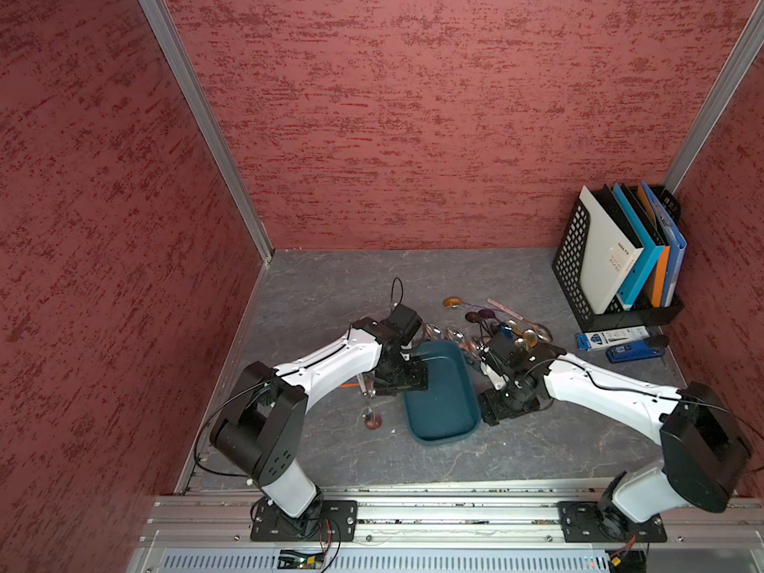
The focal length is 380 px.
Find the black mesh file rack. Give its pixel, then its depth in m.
(572, 265), 1.067 m
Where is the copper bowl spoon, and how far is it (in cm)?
(373, 420), 86.5 cm
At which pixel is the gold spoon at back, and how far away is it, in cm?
(455, 301), 111.3 cm
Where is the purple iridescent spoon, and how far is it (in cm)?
(484, 313), 107.7 cm
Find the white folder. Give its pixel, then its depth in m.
(609, 252), 0.872 m
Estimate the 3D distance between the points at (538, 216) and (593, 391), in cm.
73.2
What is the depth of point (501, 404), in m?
0.757
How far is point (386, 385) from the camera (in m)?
0.789
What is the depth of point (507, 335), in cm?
102.0
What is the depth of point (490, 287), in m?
1.148
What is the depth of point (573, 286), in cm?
107.3
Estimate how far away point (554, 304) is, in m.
1.112
